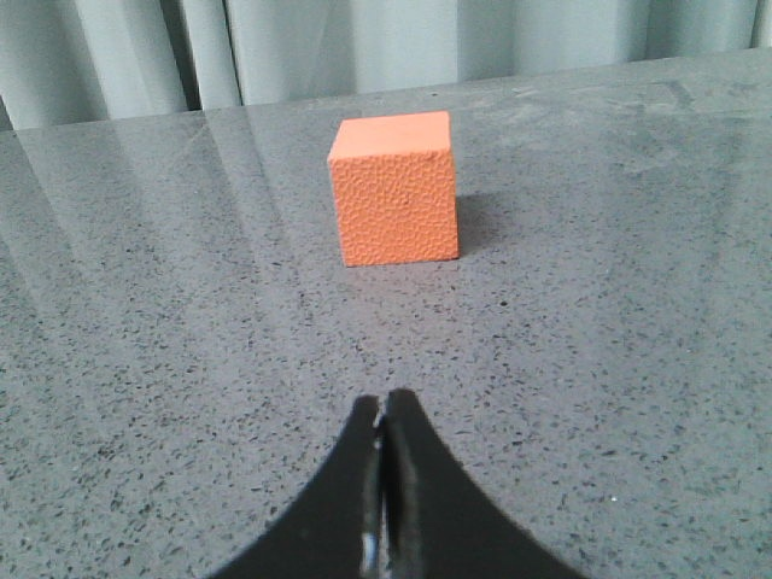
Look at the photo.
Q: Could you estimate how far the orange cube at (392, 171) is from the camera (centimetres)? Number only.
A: 28.1
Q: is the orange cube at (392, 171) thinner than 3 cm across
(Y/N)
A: N
